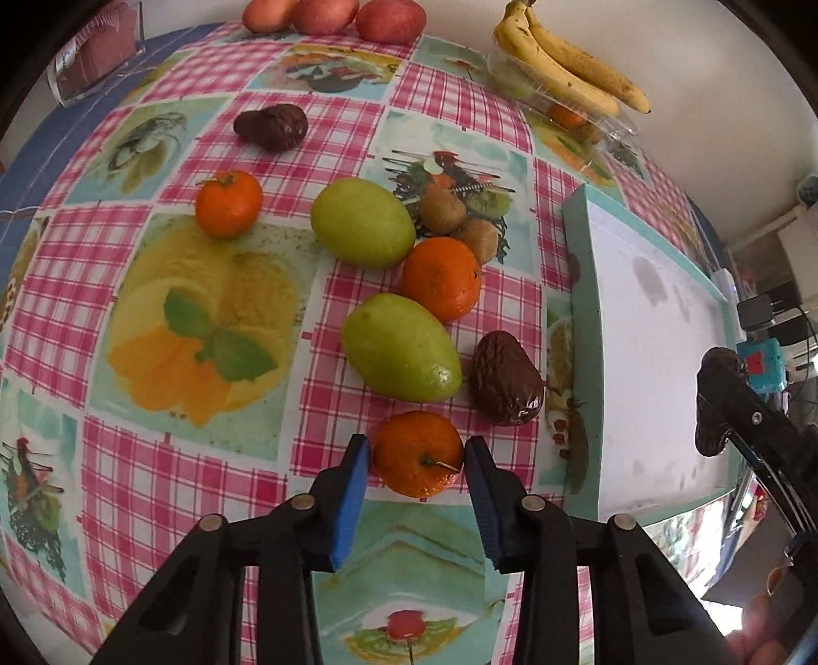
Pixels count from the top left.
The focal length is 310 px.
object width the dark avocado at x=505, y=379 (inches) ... 1.3
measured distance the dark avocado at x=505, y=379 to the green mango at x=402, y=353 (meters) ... 0.048
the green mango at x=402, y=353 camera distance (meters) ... 0.115
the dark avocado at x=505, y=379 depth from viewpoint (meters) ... 0.131
